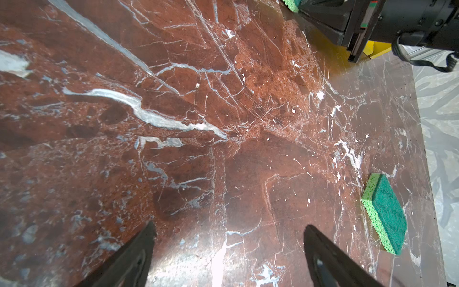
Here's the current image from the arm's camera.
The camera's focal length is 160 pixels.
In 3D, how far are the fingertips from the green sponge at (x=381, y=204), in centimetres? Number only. 31.9
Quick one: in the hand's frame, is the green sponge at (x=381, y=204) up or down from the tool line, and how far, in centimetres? down: 12.2
